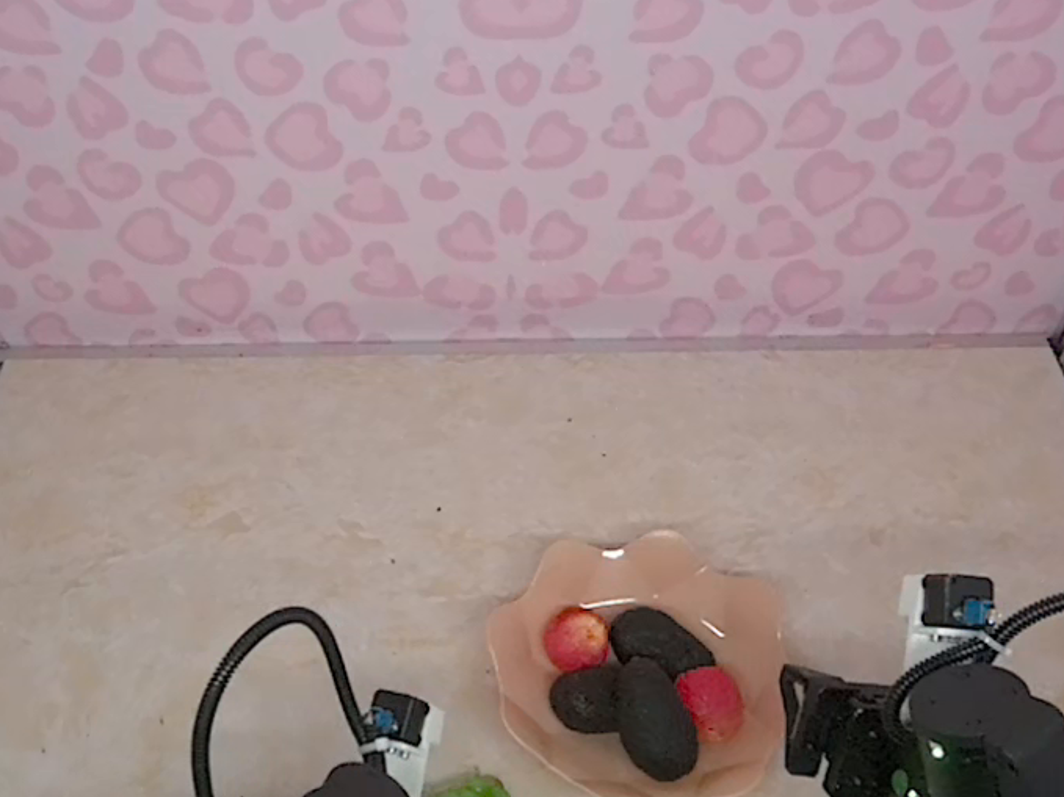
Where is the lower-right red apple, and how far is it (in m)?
(716, 705), 0.900 m
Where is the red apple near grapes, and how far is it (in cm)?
(575, 636), 94.6 cm
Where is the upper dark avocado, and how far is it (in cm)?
(585, 699), 91.6 cm
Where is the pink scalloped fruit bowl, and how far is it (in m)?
(741, 619), 1.006 m
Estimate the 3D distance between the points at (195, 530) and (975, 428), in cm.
77.7
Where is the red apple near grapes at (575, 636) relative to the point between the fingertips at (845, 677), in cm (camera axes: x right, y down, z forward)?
-16.3, -0.1, 16.2
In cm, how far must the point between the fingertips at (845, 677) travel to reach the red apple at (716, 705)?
13.8
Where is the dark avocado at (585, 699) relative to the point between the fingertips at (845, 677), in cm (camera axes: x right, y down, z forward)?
-15.9, 4.3, 13.2
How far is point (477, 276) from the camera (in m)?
1.20
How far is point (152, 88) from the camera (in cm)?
103.8
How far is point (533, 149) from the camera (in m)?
1.09
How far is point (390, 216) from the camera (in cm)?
114.6
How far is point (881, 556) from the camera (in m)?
1.07
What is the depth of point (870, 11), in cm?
98.7
